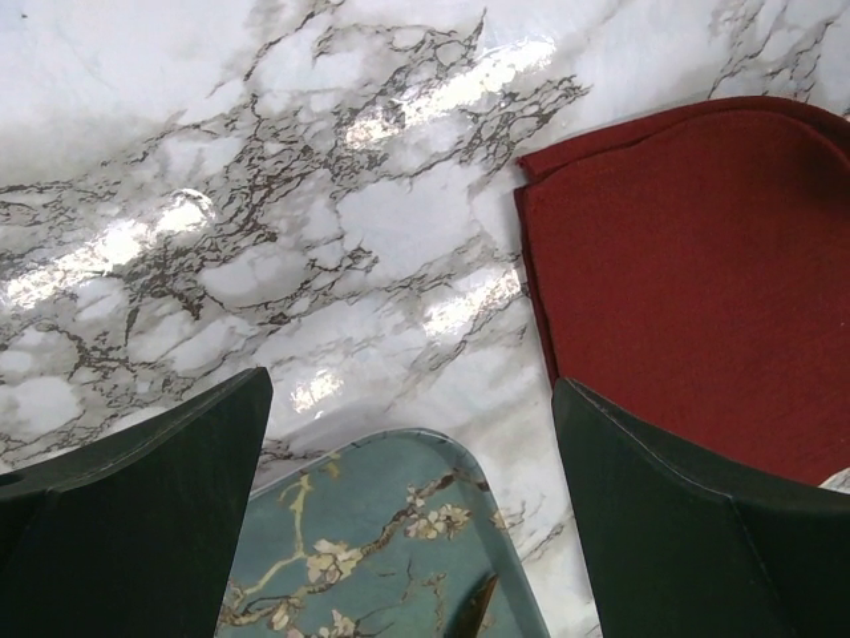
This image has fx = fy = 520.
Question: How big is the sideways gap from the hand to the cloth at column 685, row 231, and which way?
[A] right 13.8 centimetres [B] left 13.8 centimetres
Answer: [A]

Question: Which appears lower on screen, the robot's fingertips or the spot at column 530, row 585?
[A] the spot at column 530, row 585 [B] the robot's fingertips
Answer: [A]

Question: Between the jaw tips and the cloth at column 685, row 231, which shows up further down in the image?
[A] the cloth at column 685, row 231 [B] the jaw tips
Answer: [B]

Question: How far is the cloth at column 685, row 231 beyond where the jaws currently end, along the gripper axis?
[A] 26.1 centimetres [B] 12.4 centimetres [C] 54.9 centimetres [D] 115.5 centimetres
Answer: [B]

